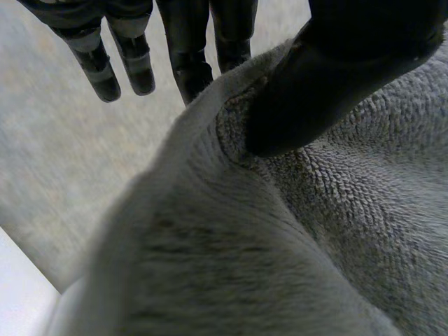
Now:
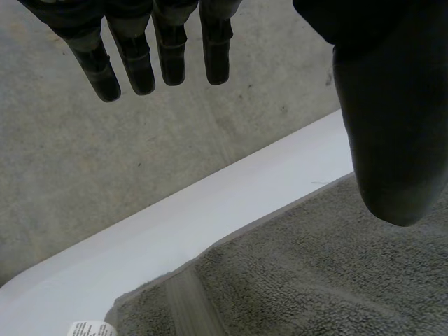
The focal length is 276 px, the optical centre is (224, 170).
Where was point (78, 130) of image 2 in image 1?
[114, 138]
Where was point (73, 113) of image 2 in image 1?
[107, 122]
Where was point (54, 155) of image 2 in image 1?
[94, 164]
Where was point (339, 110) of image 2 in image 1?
hidden
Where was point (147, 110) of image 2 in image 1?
[177, 112]
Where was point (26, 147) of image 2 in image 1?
[68, 160]
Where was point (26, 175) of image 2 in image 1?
[71, 186]
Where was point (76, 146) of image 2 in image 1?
[114, 154]
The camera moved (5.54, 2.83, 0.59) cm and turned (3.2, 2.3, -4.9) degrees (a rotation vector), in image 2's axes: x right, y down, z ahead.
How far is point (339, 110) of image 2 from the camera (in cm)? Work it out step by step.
In image 1: hidden, so can't triangulate
Depth ≈ 82.8 cm
